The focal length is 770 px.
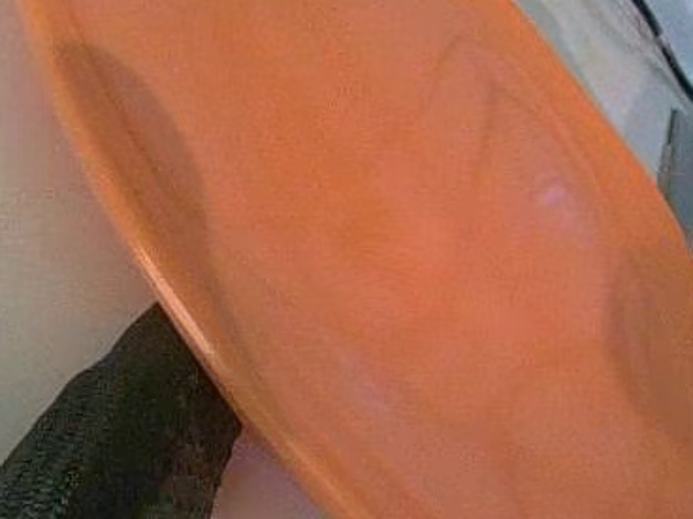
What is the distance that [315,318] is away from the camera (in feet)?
0.381

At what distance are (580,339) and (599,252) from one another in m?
0.044

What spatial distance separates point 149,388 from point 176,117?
0.149ft

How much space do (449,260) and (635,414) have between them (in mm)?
65

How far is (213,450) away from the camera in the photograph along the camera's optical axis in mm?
86

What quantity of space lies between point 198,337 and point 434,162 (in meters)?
0.109

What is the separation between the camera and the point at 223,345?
85 mm

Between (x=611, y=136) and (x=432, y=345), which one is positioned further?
(x=611, y=136)

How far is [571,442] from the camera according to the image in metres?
0.155

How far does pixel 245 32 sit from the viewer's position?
0.475 ft

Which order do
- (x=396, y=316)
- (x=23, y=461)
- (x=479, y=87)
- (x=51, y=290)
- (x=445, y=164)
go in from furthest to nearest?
(x=479, y=87)
(x=445, y=164)
(x=396, y=316)
(x=51, y=290)
(x=23, y=461)

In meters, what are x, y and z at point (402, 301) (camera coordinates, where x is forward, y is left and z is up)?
(0.141, -0.010, -0.008)

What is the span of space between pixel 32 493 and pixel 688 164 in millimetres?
425

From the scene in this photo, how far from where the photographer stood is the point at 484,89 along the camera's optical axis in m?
0.224

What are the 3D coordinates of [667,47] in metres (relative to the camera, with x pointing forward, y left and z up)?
(0.485, -0.210, 0.139)

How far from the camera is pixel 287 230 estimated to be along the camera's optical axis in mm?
122

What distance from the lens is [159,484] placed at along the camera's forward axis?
0.242 feet

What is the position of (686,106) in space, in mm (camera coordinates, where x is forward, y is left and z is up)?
(480, -221, 100)

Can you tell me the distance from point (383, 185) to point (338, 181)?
0.050 ft

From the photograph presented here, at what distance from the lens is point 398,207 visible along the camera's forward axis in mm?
156

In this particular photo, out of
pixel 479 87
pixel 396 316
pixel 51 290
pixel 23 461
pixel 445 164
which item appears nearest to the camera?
pixel 23 461

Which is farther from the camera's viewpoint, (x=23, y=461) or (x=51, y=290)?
(x=51, y=290)

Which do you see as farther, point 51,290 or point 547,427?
point 547,427
